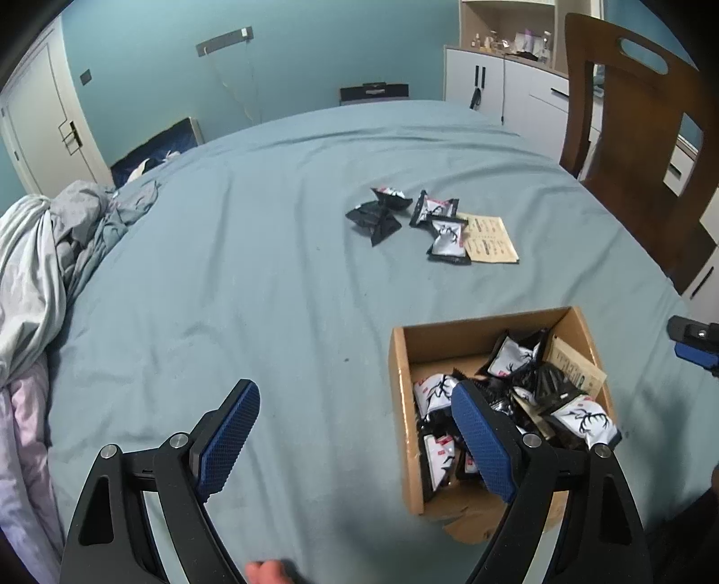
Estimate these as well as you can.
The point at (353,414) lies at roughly 23 cm from the camera.
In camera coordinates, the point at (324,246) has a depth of 35 cm.
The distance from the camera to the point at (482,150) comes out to 50 cm.
